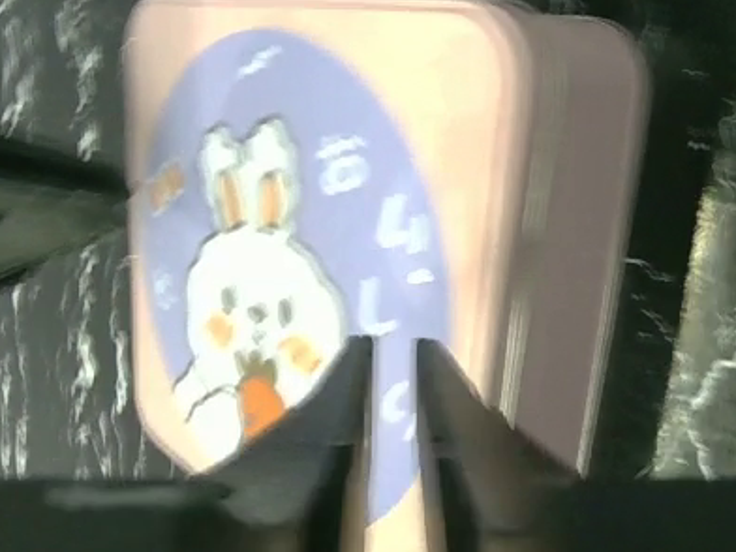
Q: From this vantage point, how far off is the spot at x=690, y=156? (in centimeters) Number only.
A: 19.2
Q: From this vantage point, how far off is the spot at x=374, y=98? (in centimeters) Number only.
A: 19.0
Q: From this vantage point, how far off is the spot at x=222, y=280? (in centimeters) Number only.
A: 25.2
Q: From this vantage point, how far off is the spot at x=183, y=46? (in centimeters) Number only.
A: 25.1
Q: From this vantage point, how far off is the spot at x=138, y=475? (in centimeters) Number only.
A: 48.0
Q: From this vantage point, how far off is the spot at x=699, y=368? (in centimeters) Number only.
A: 20.0
